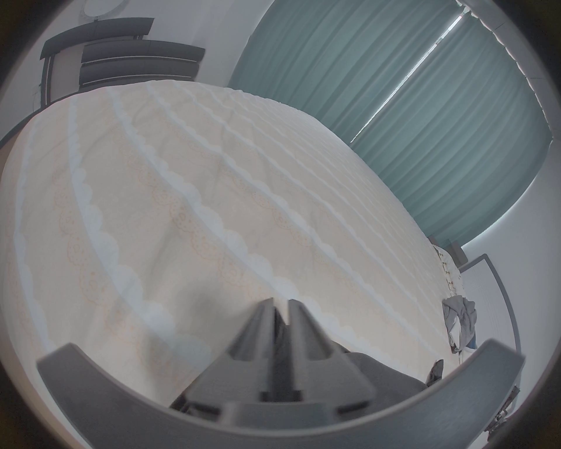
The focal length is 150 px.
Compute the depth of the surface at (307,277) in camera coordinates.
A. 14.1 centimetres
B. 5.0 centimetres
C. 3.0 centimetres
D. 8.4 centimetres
A
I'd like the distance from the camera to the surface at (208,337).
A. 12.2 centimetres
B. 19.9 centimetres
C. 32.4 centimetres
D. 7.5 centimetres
D
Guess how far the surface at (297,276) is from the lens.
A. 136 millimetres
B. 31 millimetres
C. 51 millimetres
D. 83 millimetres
A
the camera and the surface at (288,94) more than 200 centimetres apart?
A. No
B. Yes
A
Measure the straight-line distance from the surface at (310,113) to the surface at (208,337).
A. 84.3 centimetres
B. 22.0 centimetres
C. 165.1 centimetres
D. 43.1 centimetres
C
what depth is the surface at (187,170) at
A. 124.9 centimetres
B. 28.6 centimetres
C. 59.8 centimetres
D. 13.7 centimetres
D
